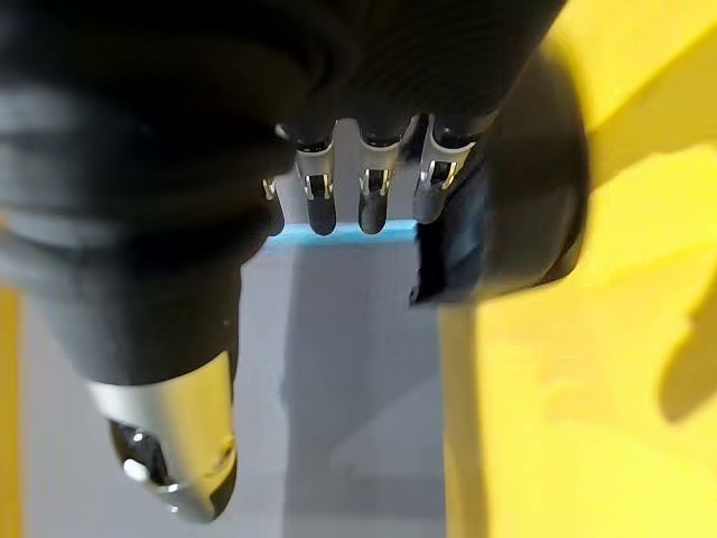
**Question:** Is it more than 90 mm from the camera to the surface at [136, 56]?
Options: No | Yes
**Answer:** No

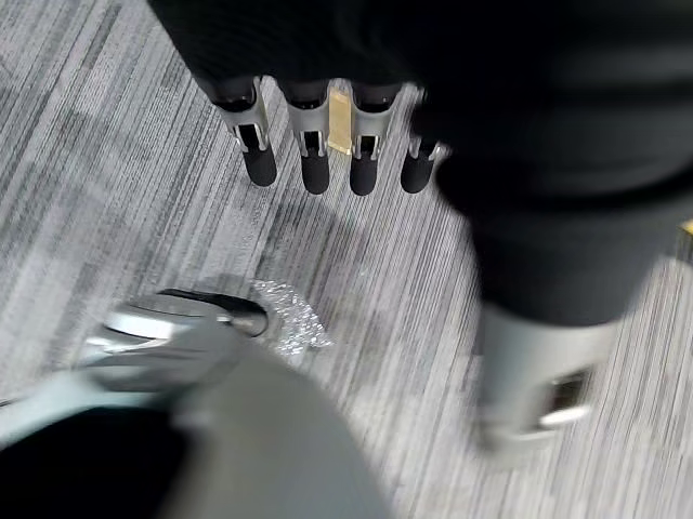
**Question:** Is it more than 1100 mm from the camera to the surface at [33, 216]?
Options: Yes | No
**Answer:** No

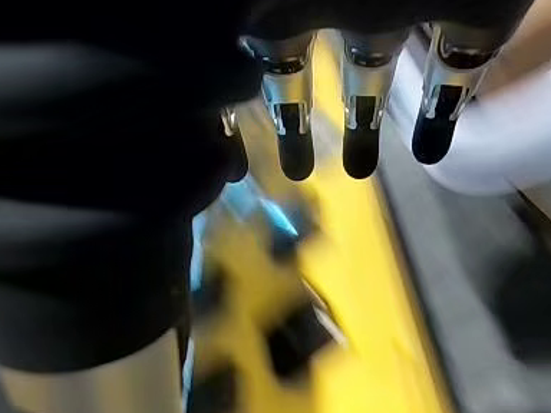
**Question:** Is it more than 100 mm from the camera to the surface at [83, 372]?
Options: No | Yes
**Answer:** No

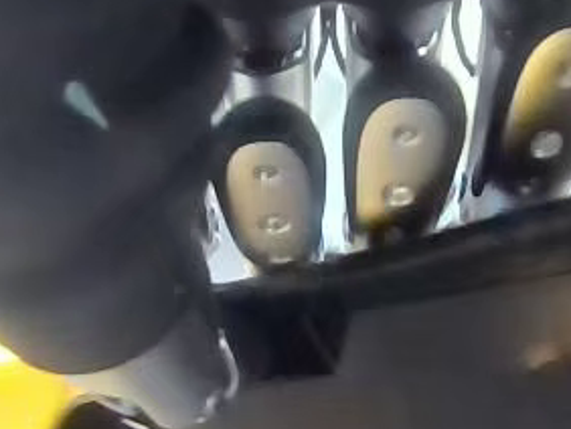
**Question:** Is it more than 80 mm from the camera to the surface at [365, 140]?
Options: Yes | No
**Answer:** Yes

